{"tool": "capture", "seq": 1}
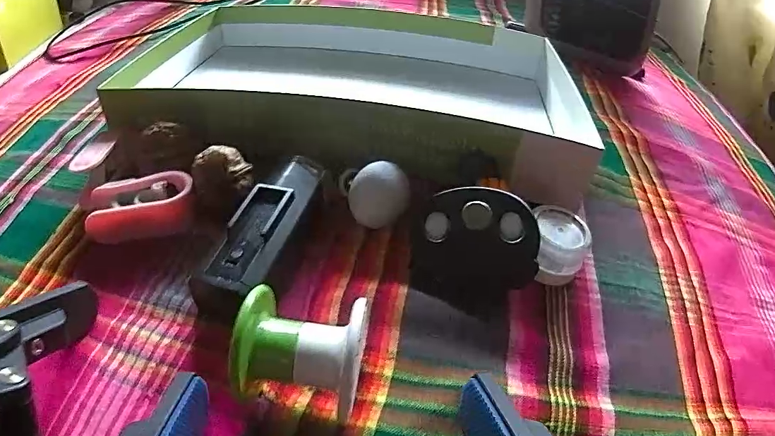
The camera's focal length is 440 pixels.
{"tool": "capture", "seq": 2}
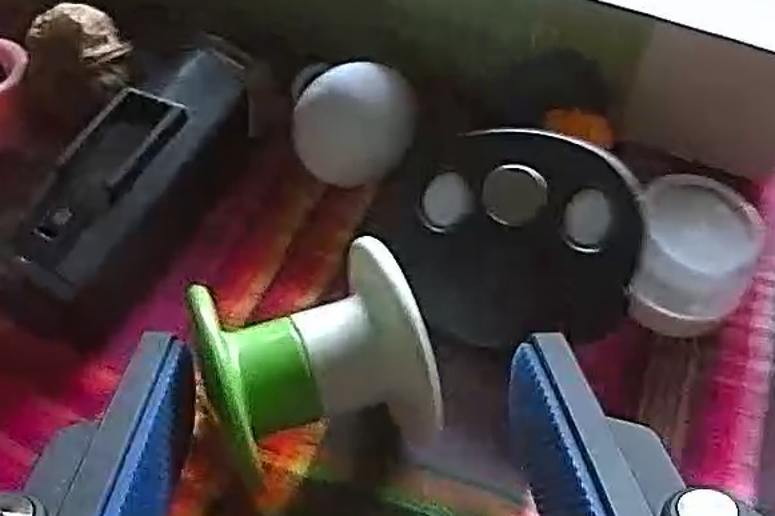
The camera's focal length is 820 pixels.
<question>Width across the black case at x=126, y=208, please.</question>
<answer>About 28 mm</answer>
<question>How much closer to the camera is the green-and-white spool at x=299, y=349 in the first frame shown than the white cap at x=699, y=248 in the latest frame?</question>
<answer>32 mm</answer>
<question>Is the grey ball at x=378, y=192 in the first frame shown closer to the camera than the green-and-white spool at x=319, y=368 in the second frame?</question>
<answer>No</answer>
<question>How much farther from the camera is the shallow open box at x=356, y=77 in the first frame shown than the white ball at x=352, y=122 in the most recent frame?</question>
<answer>98 mm</answer>
